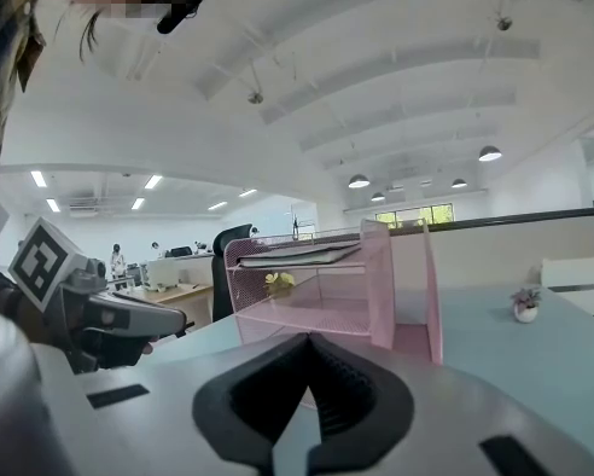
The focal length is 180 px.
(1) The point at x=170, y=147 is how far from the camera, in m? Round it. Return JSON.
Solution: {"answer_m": 2.4}
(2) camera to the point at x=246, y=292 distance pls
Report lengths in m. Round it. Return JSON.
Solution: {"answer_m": 0.3}
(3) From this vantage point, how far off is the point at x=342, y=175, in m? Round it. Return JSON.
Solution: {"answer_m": 5.9}
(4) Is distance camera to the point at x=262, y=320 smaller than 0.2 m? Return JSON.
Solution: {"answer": false}
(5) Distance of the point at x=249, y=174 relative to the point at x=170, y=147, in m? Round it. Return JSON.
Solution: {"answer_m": 1.6}
